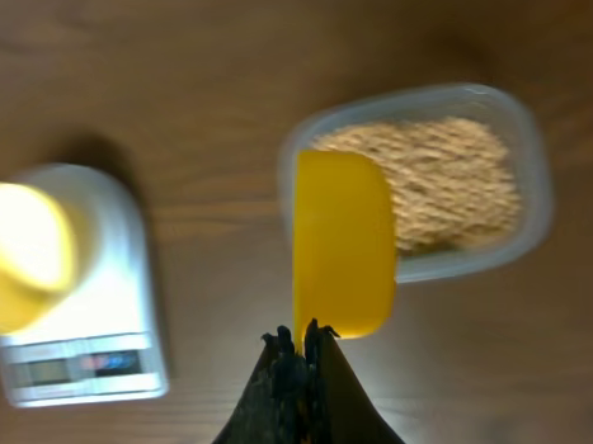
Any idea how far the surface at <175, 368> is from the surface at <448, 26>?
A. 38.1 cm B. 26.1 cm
A. 38.1 cm
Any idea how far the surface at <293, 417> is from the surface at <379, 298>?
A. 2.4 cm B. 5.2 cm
B. 5.2 cm
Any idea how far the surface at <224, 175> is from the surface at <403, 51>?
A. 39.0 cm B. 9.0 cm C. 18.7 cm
C. 18.7 cm
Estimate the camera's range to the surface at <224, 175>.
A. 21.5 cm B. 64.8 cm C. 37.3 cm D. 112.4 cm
C. 37.3 cm
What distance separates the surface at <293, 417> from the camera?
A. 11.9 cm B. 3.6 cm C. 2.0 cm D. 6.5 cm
D. 6.5 cm
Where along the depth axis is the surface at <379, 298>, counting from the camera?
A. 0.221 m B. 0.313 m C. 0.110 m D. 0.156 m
C. 0.110 m
